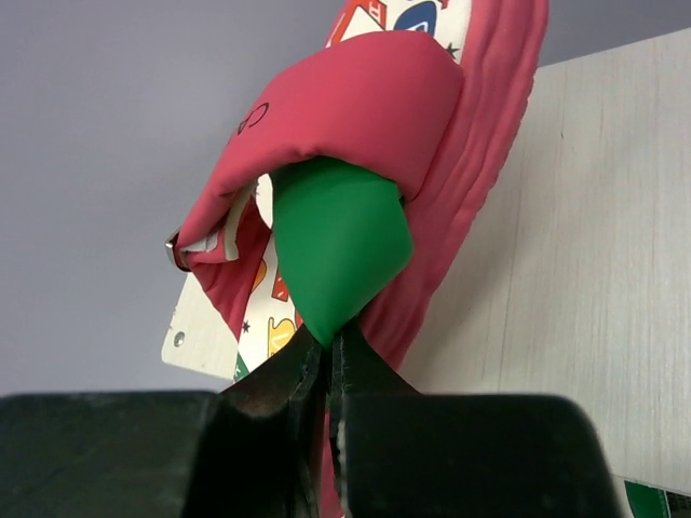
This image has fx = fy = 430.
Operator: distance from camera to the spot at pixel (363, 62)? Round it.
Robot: Around 12 centimeters.
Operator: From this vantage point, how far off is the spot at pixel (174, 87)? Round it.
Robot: It's 35 centimeters away.
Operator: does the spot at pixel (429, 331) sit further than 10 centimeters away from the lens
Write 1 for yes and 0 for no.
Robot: 1
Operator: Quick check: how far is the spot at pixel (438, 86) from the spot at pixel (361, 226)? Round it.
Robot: Straight line: 5 centimeters.
